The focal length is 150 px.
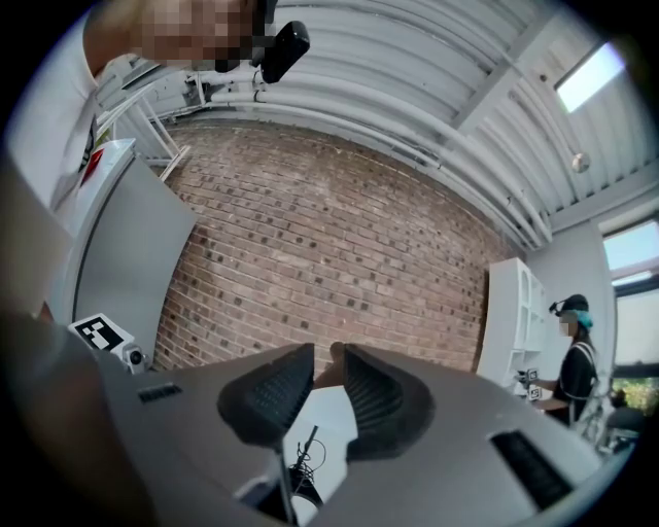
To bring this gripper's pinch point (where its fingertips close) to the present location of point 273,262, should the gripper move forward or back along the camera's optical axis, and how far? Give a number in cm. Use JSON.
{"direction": "forward", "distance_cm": 67.7}

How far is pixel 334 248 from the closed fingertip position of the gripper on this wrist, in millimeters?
756

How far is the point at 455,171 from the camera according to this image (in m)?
1.01

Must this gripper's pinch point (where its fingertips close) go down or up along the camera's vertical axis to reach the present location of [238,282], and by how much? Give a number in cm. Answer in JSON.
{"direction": "down", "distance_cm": 4.6}

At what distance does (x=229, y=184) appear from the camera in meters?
0.84

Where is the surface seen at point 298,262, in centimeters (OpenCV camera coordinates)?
(-17.0, -0.3, 80.3)

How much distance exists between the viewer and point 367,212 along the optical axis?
36.83 inches

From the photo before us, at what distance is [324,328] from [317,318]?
0.213 ft

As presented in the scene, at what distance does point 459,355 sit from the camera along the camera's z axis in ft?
2.73

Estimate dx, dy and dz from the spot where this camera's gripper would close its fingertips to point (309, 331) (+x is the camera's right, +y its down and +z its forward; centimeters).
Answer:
(-9.9, 29.1, 63.3)

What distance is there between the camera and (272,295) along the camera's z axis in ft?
2.46

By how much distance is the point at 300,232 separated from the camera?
33.08 inches

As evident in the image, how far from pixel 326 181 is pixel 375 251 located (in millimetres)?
549

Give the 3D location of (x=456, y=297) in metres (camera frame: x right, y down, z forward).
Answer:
(0.903, 0.247, 0.919)

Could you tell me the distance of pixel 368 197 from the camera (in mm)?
966

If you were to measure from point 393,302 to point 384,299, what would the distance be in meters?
0.06

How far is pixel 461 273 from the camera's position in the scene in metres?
0.97

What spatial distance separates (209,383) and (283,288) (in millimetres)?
753

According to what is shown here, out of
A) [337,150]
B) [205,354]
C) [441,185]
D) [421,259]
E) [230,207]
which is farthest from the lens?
[441,185]

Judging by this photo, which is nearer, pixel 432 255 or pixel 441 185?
pixel 432 255

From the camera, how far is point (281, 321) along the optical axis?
729 mm

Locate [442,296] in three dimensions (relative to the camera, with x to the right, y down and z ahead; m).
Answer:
(0.751, 0.225, 0.900)

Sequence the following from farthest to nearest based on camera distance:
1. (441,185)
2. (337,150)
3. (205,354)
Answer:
(441,185), (337,150), (205,354)

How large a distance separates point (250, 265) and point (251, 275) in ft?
0.18

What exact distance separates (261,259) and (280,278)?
0.478 ft

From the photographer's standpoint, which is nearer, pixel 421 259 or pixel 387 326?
pixel 387 326

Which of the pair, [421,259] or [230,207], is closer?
[230,207]
